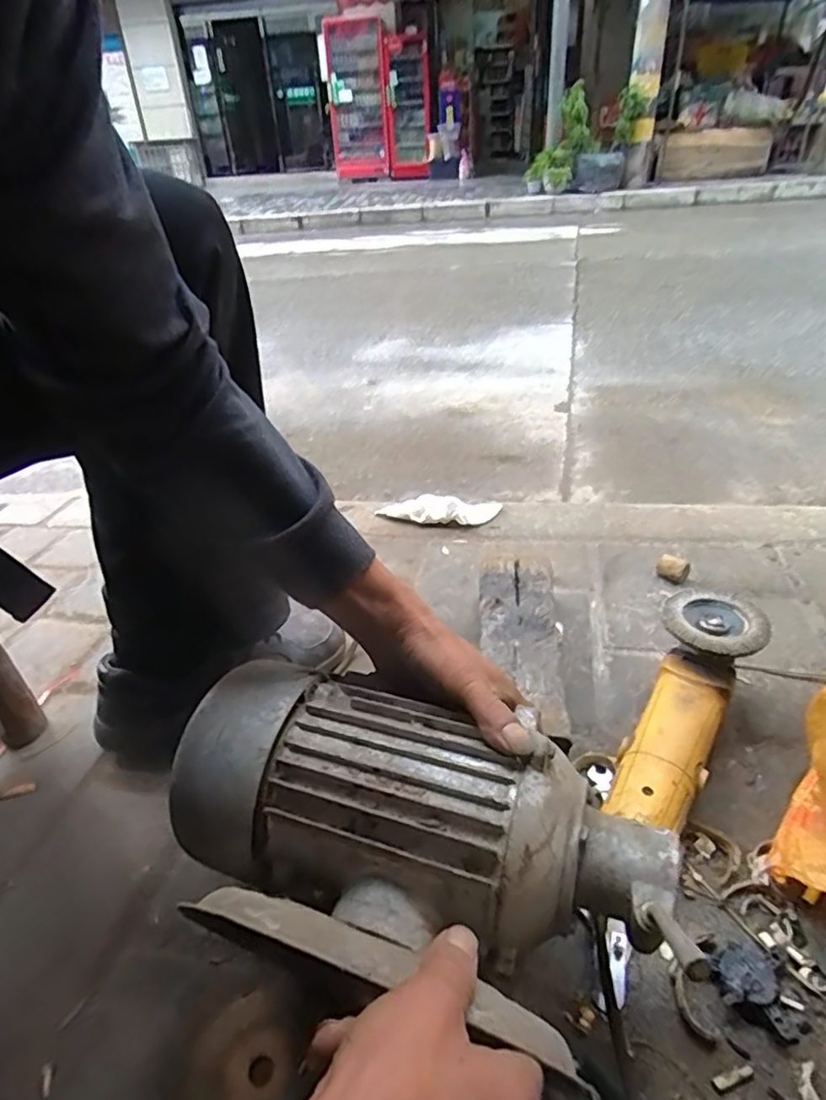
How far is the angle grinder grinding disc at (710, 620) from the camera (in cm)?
58.9
